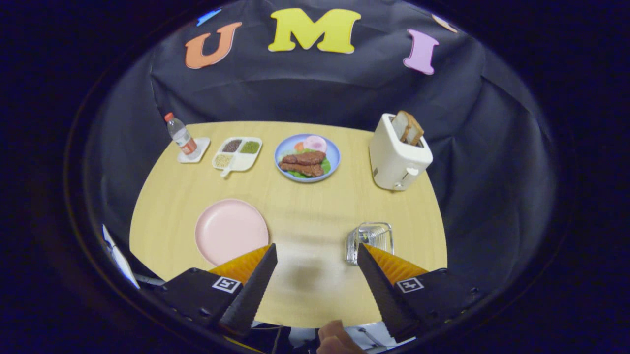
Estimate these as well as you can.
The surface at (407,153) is 16.2 centimeters above the table.
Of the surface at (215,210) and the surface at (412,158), the surface at (215,210) is lower.
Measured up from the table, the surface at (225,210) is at 1.6 centimeters.
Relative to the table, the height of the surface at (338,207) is 0.0 centimeters.
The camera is 38.3 centimeters above the table.
